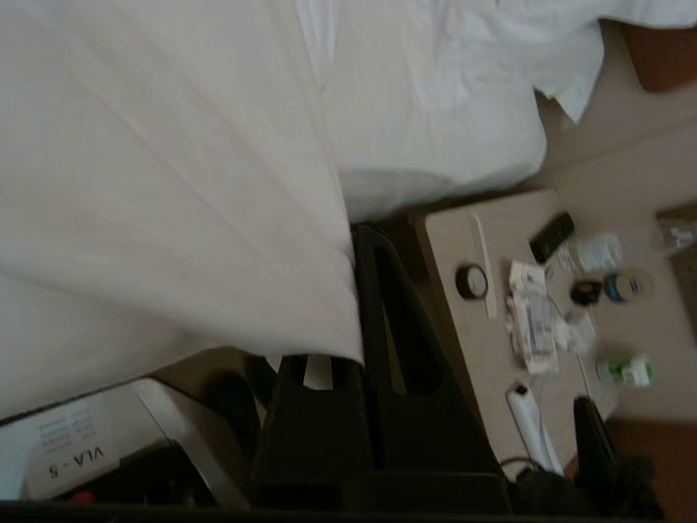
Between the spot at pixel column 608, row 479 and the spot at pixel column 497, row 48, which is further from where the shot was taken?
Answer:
the spot at pixel column 497, row 48
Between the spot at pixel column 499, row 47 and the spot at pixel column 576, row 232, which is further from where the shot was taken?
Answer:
the spot at pixel column 576, row 232
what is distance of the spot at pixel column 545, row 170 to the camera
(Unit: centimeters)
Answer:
around 112.7 cm
